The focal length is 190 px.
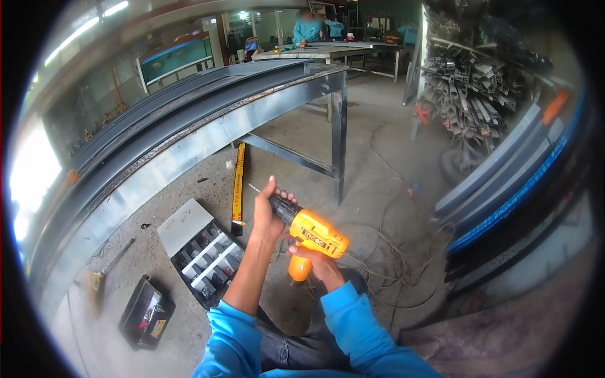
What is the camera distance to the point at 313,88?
0.566 metres

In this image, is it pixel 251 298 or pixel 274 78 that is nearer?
pixel 251 298

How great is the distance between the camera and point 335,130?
2.687 ft

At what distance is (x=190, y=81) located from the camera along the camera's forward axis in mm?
822

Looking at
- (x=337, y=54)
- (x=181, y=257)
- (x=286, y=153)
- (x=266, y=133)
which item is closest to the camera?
(x=286, y=153)

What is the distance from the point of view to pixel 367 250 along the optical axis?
0.916 metres

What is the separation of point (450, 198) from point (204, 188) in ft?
5.648

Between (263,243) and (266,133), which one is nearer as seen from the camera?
(263,243)

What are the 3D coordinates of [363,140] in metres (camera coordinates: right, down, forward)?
(0.499, -0.416, 1.692)

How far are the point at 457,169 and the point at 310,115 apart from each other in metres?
1.683

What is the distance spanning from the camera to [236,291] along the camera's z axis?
0.309 m

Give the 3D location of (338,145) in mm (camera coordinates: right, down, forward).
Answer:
(135, -187, 868)

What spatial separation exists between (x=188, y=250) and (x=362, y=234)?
3.243 feet

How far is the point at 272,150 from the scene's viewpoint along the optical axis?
0.581m

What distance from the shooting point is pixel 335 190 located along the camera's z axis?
42.27 inches

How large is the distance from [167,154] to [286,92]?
0.347 meters

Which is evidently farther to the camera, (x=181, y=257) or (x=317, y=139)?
(x=317, y=139)

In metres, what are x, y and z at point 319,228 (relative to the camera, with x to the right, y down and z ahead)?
(0.021, 0.079, 0.358)

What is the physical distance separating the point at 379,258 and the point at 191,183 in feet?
5.041

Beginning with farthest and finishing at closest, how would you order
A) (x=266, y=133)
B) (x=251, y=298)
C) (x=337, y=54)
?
(x=266, y=133) > (x=337, y=54) > (x=251, y=298)

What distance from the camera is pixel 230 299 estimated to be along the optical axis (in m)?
0.300

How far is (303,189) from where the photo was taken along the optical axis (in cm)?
132.2

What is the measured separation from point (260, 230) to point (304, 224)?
0.293 ft
